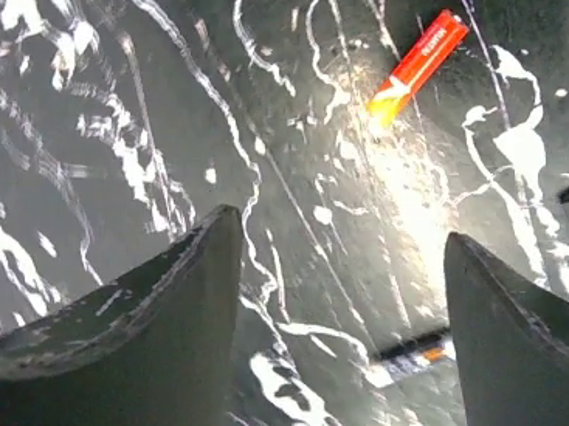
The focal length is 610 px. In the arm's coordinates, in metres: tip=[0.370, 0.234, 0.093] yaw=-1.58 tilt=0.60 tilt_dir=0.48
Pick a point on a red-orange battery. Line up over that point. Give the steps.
Red-orange battery: pixel (445, 31)
Spot straight below the gripper: (409, 155)
Error right in the image ≈ 0.014 m
Error up in the image ≈ 0.045 m
Image right, in the arm's axes = (cos(yaw), sin(yaw)) = (cos(-1.58), sin(-1.58)) = (-0.009, -1.000)
Image up, in the arm's axes = (-sin(yaw), cos(yaw)) = (1.000, -0.009)
Move = error right × image right + error up × image up = 0.014 × (-0.009, -1.000) + 0.045 × (1.000, -0.009) = (0.045, -0.014) m
Goal = tip + move = (0.370, 0.234) + (0.045, -0.014) = (0.415, 0.220) m
Length of the move = √(0.045² + (-0.014)²) = 0.047 m
Lined up before moving (within 0.02 m)? 0.047 ≥ 0.02, so no
